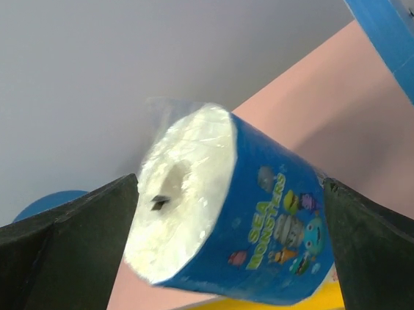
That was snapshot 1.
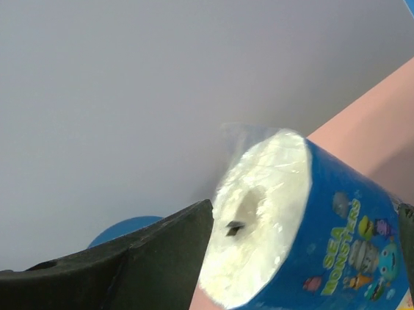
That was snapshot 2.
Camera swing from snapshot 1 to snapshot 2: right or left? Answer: left
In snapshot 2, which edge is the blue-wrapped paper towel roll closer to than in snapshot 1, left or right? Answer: right
